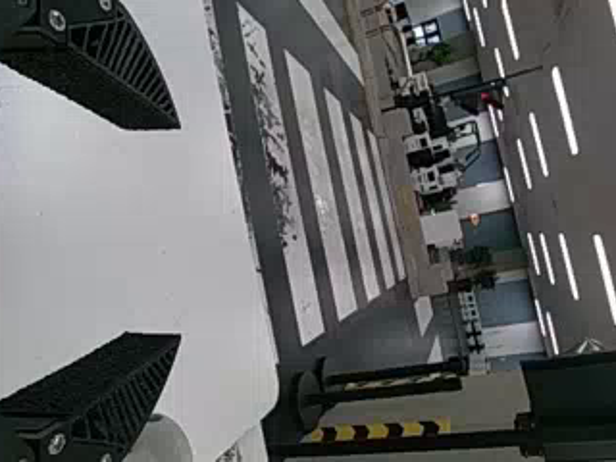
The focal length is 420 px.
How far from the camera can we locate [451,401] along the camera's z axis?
97.55 inches

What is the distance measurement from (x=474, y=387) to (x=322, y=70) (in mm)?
3367

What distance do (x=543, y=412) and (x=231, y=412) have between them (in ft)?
3.97

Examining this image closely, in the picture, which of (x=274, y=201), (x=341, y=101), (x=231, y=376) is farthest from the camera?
(x=341, y=101)

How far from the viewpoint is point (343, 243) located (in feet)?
12.38

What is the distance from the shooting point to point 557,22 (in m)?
5.26

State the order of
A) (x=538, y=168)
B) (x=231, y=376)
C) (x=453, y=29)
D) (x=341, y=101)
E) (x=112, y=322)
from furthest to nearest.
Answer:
1. (x=453, y=29)
2. (x=538, y=168)
3. (x=341, y=101)
4. (x=231, y=376)
5. (x=112, y=322)

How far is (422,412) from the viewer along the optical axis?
7.897 feet

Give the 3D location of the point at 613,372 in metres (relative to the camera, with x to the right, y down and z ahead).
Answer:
(0.983, 0.457, 1.297)

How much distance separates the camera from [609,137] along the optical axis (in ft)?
14.23

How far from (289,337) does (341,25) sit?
16.432ft

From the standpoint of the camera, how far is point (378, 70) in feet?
24.48

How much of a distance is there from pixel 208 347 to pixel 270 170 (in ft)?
7.17

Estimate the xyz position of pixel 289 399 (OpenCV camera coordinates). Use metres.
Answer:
(-0.098, 0.919, 2.284)

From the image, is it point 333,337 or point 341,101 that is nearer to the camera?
point 333,337

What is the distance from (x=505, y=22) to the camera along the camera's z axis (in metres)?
8.31

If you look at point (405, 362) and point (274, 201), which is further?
point (405, 362)

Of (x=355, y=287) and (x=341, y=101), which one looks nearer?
(x=355, y=287)

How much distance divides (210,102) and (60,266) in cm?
40.6

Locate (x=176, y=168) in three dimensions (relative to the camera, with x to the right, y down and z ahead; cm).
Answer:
(-18.2, -8.7, 58.7)

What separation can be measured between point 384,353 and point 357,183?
1855 mm

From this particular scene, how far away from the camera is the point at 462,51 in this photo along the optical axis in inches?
539.61

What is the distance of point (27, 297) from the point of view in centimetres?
36.5
